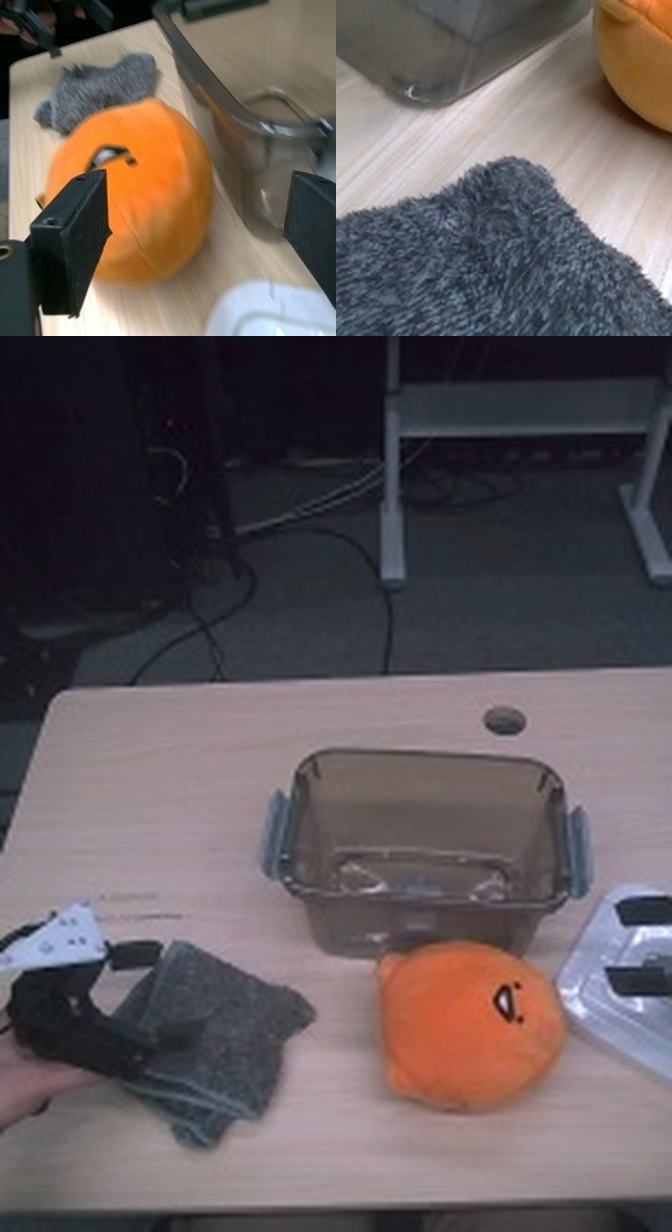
Given the point at (564,284) and the point at (354,76), the farther one from the lens is the point at (354,76).
Of the cloth at pixel (474,310) and the point at (502,195), the one with the larger depth is the point at (502,195).
The scene depth at the point at (385,122) is 9 in.
In camera coordinates, the point at (611,76) has a depth of 10 in.
The distance of the cloth at pixel (474,310) from the point at (354,76) is about 6 in.
The distance of the point at (564,284) from the point at (502,195) is about 2 in.
